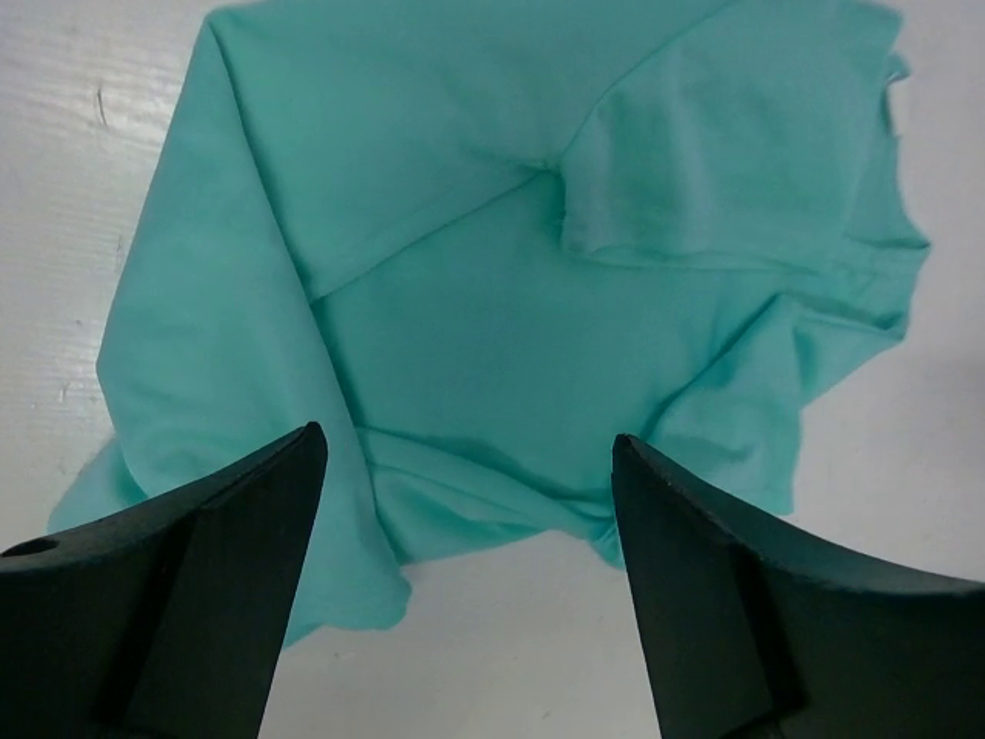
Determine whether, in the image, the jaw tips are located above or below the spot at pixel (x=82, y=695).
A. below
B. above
B.
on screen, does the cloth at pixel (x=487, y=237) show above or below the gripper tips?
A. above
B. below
A.
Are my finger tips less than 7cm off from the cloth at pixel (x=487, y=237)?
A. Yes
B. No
B.
